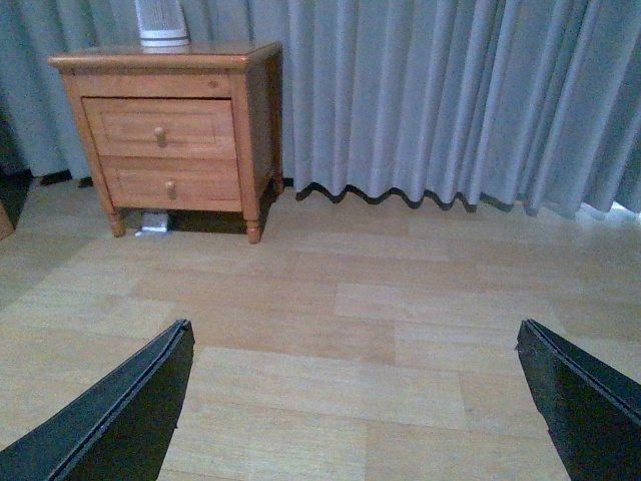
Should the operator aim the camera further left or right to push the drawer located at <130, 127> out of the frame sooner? right
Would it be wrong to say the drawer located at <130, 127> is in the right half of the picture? yes
